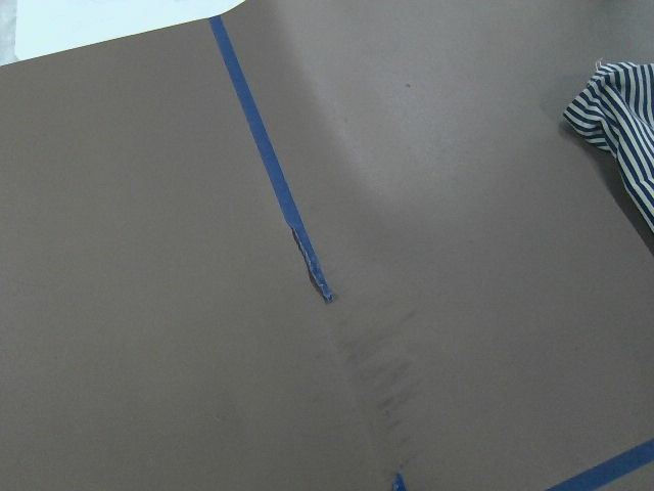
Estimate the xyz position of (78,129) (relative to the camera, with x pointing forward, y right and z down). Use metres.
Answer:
(0.342, -0.180, -0.086)

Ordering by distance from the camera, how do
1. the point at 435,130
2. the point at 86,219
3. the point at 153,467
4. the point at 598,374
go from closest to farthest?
1. the point at 153,467
2. the point at 598,374
3. the point at 86,219
4. the point at 435,130

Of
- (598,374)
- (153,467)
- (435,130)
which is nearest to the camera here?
(153,467)

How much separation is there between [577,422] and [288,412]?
0.550 ft

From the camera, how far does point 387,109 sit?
1.178ft

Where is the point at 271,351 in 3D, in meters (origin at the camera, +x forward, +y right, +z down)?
(0.285, -0.034, 0.062)

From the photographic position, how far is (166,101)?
0.354 meters

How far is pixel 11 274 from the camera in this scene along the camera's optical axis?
299 mm

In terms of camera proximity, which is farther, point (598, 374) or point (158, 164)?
point (158, 164)

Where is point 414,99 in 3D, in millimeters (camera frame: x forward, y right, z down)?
(364, 67, -114)

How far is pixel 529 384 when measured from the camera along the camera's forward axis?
0.929 ft

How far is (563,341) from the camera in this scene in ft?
0.965

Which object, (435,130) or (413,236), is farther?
(435,130)

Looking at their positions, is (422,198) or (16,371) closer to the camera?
(16,371)

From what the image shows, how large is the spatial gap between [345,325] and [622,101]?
0.860ft

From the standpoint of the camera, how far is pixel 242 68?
369mm

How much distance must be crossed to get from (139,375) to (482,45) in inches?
14.02

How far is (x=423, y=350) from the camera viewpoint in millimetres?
289

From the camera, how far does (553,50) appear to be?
39.0 cm

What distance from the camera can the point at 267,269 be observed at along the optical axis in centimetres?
30.5

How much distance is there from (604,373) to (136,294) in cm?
29.1

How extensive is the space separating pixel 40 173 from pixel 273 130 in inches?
6.44

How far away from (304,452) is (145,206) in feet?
0.615
